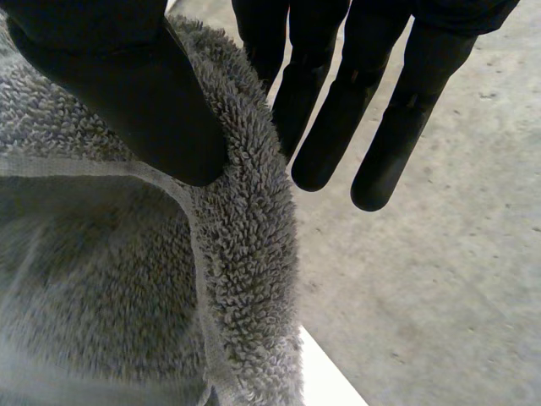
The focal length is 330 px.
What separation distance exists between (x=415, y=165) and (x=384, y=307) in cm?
28.4

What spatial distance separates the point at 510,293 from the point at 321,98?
515 mm

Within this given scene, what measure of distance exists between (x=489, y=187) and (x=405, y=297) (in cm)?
25.3

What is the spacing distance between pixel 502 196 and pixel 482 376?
319mm

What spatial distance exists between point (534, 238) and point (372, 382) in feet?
1.296

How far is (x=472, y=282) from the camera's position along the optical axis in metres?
0.595

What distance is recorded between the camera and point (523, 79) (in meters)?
0.583

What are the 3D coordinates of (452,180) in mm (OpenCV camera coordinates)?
(345, -37, 618)

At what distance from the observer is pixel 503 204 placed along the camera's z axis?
0.584 meters

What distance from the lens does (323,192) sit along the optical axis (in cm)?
71.3

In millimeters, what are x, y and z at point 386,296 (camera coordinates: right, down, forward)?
(233, 188, 651)

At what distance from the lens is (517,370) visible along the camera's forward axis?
0.561 metres

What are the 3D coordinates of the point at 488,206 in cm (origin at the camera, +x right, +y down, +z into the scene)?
(39.6, 1.2, 59.3)

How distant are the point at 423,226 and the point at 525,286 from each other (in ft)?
0.611

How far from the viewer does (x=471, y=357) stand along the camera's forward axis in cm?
58.9

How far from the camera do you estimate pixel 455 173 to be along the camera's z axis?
61.7cm

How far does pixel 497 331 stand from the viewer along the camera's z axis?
576 millimetres

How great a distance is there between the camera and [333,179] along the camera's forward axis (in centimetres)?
70.6
